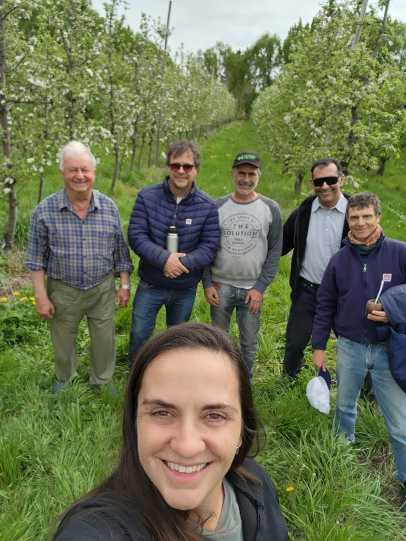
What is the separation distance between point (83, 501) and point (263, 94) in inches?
1283

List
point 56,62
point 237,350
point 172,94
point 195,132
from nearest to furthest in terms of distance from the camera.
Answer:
point 237,350, point 56,62, point 172,94, point 195,132

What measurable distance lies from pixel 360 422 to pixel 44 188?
7.41 m

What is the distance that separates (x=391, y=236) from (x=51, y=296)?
22.6 feet

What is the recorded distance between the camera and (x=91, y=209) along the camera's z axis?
284 cm

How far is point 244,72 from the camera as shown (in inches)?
2369

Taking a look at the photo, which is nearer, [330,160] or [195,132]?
[330,160]

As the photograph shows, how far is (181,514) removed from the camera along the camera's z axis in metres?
1.00

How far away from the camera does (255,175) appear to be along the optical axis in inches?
119

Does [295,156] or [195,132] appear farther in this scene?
[195,132]

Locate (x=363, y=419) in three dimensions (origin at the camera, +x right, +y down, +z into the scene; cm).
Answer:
(131, 122, 299)

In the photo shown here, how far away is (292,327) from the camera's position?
3250mm

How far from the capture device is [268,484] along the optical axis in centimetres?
134

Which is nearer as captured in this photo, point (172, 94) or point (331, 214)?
point (331, 214)

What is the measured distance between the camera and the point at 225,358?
41.7 inches

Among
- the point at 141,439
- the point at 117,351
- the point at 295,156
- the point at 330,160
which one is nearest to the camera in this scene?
the point at 141,439

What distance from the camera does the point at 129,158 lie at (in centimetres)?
1762

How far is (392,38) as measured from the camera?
587cm

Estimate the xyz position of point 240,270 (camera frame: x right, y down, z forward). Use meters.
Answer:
(0.32, 0.00, 3.14)

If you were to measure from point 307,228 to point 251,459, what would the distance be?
215 cm

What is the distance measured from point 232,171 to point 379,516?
262 centimetres

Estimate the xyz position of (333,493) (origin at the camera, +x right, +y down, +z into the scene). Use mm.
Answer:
(800, 1373, 2254)

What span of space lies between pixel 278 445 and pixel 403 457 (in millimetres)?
808
